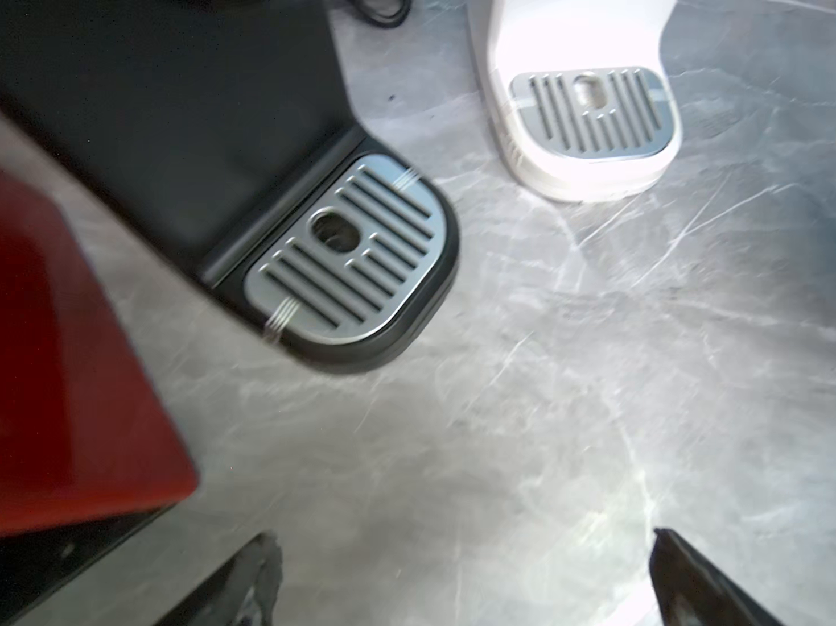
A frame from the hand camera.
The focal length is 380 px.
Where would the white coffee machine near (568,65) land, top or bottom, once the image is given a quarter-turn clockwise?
bottom

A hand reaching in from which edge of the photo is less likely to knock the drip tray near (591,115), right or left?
left

